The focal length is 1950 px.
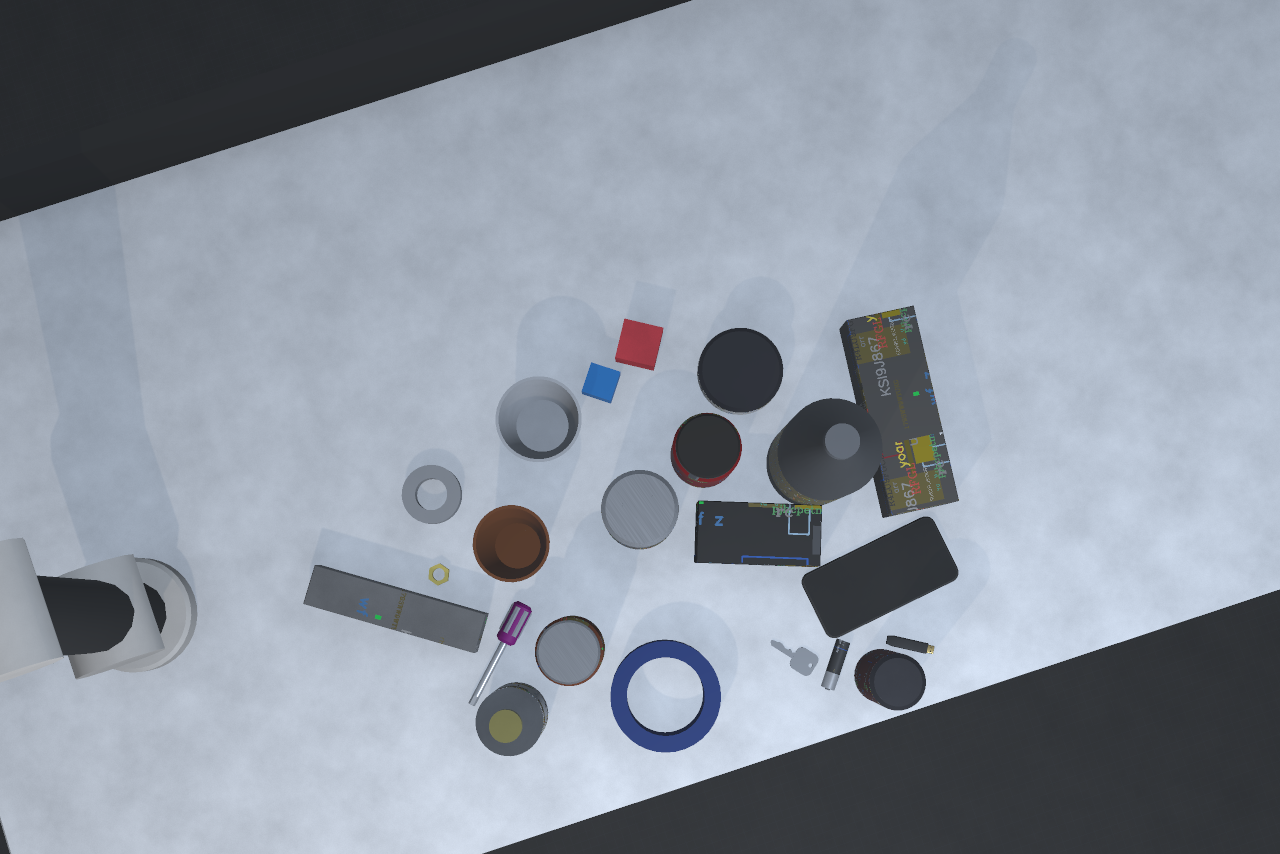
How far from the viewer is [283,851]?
193.6 cm

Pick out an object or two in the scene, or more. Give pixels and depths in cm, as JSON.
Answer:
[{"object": "can", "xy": [890, 679], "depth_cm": 181.8}]

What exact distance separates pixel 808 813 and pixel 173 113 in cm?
146.1

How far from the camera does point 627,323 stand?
6.363 feet

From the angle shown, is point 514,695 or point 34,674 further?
point 34,674

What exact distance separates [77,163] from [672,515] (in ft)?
2.18

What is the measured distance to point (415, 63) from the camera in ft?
6.28

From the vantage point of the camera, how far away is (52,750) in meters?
1.94

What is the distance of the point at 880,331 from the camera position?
190.9cm

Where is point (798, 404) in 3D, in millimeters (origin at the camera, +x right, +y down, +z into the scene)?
(160, -23, 1973)

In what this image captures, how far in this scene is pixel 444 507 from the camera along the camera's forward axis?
1945mm

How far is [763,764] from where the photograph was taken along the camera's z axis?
9.266 feet

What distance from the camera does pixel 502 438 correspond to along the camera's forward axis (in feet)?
6.19

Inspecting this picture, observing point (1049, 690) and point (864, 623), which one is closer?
point (864, 623)

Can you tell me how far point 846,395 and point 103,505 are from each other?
2.481ft

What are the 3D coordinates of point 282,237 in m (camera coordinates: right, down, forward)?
(-0.363, -0.193, 1.986)

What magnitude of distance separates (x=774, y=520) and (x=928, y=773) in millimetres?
1062

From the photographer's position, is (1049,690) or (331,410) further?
(1049,690)
